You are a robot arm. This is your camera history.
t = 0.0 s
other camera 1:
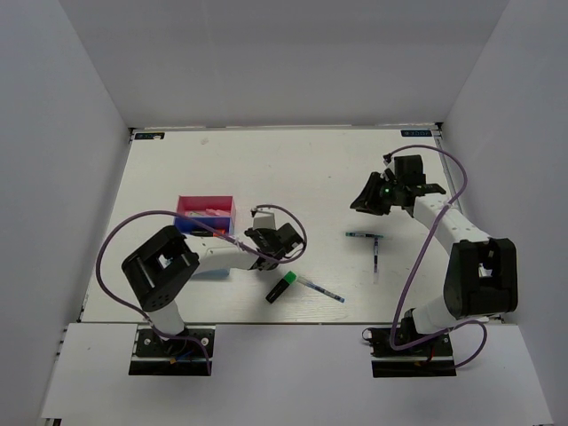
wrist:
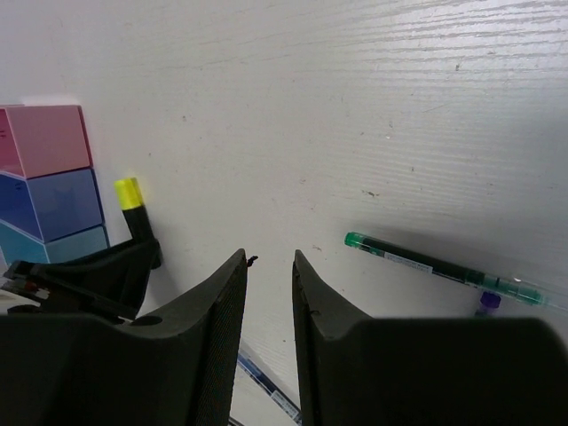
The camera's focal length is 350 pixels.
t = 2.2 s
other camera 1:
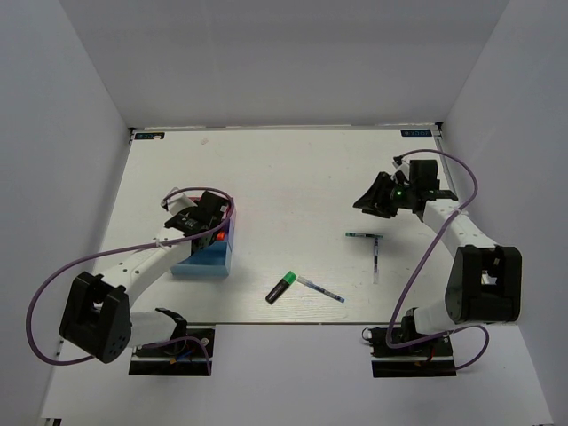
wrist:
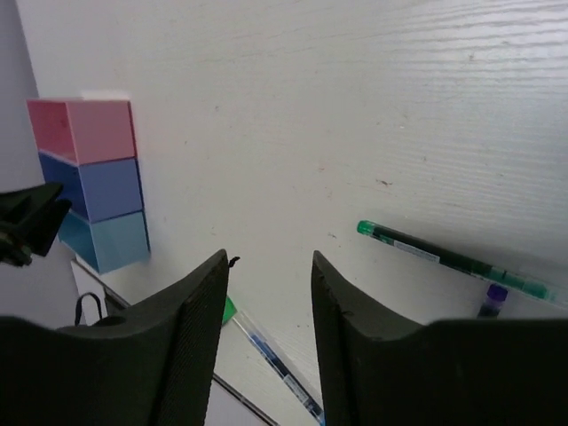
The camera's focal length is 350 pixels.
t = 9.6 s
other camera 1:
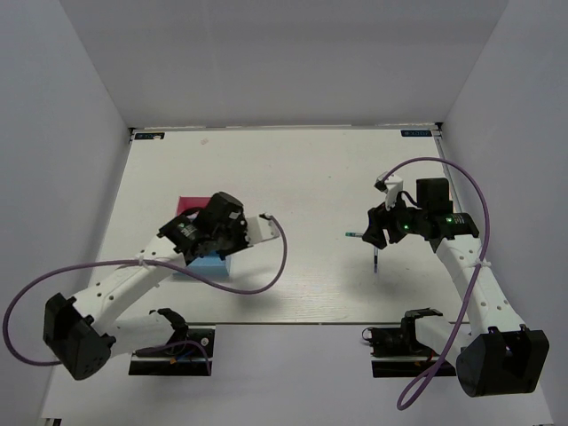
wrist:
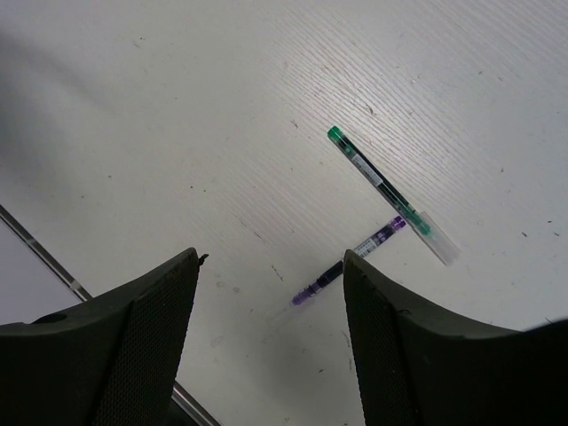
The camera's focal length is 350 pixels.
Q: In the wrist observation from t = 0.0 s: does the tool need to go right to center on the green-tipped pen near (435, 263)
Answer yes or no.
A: Yes.
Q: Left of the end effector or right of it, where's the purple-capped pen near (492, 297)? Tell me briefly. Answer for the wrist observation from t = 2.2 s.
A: For the purple-capped pen near (492, 297), it's right.
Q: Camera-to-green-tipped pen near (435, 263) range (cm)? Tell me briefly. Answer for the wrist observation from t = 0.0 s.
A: Around 20.8 centimetres.
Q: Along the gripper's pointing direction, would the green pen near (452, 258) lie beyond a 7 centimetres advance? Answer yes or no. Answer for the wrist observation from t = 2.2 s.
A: No.
